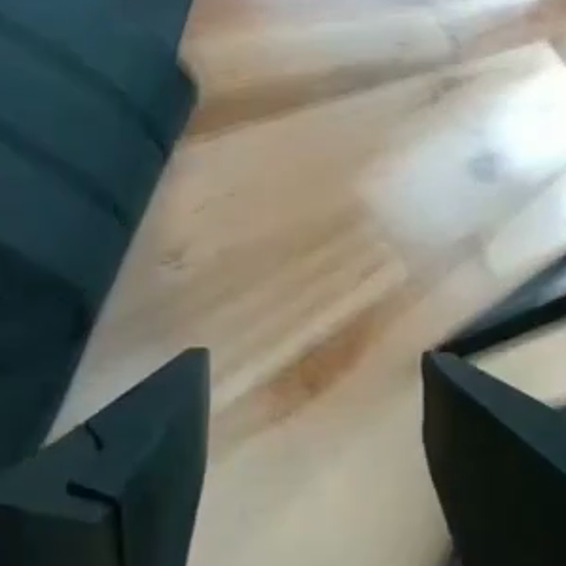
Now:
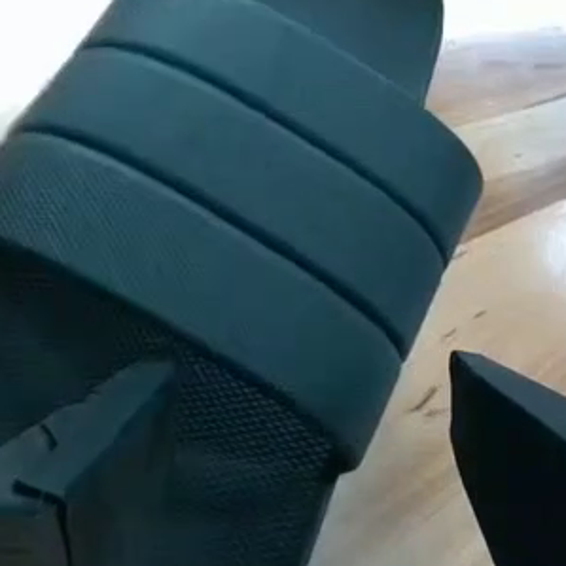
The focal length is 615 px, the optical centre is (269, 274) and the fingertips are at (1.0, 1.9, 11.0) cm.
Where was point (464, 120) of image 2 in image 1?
[233, 29]
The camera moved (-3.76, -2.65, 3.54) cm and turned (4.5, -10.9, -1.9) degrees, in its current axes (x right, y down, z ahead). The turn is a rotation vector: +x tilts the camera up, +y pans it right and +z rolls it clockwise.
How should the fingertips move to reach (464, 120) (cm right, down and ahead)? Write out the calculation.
In image 1: (233, 29)
Lens distortion: small
With the camera's turn undone = (233, 29) rotated by (-4.5, 10.9, 1.9) degrees = (357, 83)
Disparity in x = 357 − 464 = -107 px
Pixels from centre = 357 − 269 = 88 px
Depth = (focal length × move right − pixels from centre × move ahead) / disparity = (615 × (-3.76) − 88 × 3.54) / (-107) = (-2312.4 − 311.52) / (-107) = -2623.92 / (-107) = 24.5 cm
Right of the camera = (x − centre x) × depth / focal length = (464 − 269) × 24.5 / 615 = 7.8 cm
Down from the camera = (y − centre y) × depth / focal length = (120 − 274) × 24.5 / 615 = -6.1 cm
Offset = (right, down, depth) − fingertips = (7.8, -6.1, 24.5) − (1.0, 1.9, 11.0) = (6.8, -8.0, 13.5) cm
Between the fingers? no
